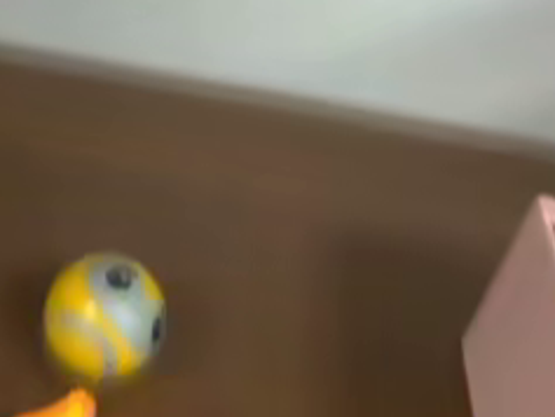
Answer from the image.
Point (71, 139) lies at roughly 52.8 centimeters from the camera.
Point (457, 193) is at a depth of 57.8 centimeters.
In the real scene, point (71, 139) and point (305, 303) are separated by 20.9 centimeters, point to point.
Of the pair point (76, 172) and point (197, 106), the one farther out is point (197, 106).
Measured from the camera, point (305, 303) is 44.5 centimeters away.
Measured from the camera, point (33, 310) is 39.1 centimeters away.
